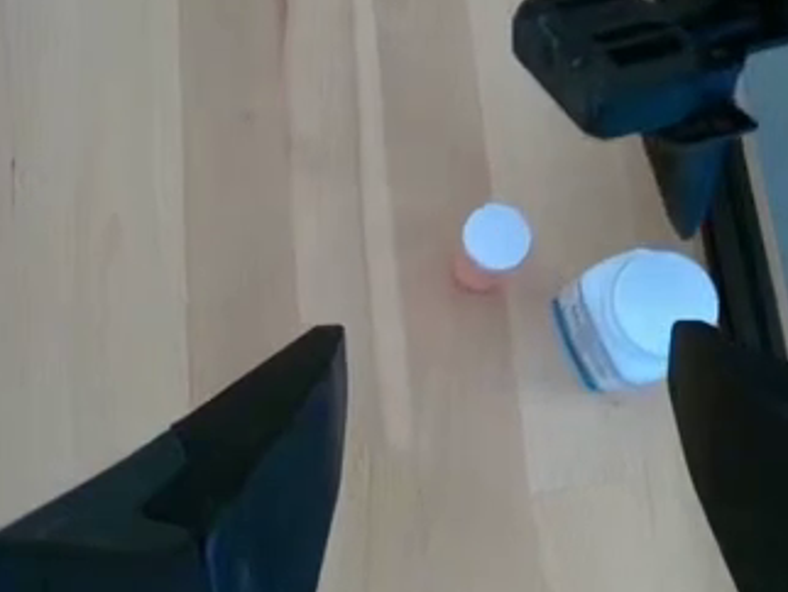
Would the white bottle at (644, 292) be right of centre in a horizontally flipped copy of this image? No
From the camera's viewpoint, would 'go right of the white bottle at (644, 292)' be a good hint for finding the white cap at (498, 233)? No
